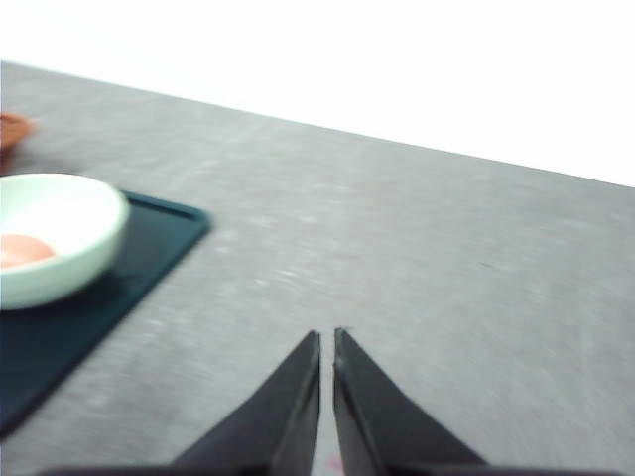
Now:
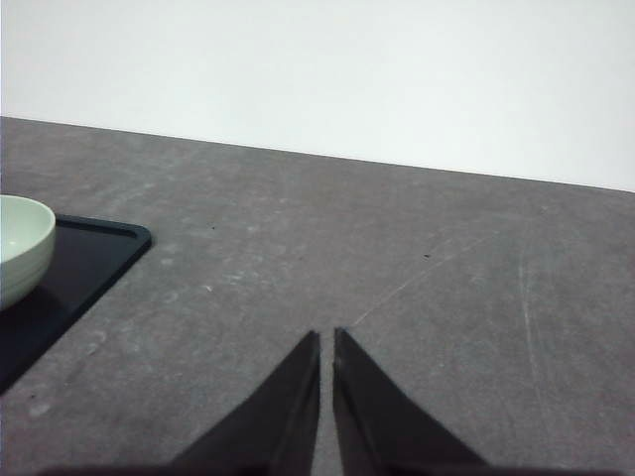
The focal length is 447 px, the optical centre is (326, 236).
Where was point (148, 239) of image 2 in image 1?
[204, 223]
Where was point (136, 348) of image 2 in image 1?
[190, 342]
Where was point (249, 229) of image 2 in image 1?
[305, 219]
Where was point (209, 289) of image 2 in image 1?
[262, 284]
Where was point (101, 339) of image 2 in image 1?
[157, 330]
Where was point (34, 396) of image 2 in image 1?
[93, 384]
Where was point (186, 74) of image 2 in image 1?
[251, 46]
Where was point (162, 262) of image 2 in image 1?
[218, 250]
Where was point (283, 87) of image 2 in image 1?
[348, 65]
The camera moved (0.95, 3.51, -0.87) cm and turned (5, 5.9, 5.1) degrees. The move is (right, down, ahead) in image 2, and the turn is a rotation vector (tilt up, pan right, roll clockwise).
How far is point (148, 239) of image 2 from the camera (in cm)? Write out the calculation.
Same point in image 1: (204, 223)
Lens distortion: small
With the camera's turn undone = (204, 223) rotated by (-5, -5.9, -5.1) degrees = (154, 276)
Shift in y = 276 - 239 = 37 px
Pixels from centre = 276 - 236 = 40 px
Depth = (focal length × move down - pixels from centre × move ahead) / shift = (447 × 3.51 - 40 × (-0.87)) / 37 = (1568.97 - (-34.8)) / 37 = 1603.77 / 37 = 43.3 cm
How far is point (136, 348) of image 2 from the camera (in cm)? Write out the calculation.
Same point in image 1: (190, 342)
Lens distortion: small
With the camera's turn undone = (190, 342) rotated by (-5, -5.9, -5.1) degrees = (146, 404)
Shift in y = 404 - 348 = 56 px
Pixels from centre = 404 - 236 = 168 px
Depth = (focal length × move down - pixels from centre × move ahead) / shift = (447 × 3.51 - 168 × (-0.87)) / 56 = (1568.97 - (-146.16)) / 56 = 1715.13 / 56 = 30.6 cm
